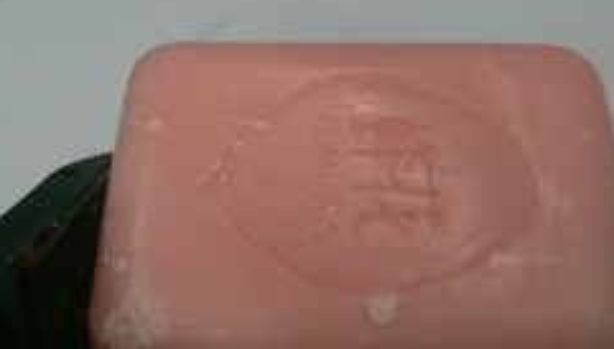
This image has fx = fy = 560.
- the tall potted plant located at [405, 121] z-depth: Not in frame
- range to pixel [350, 115]: 82 millimeters
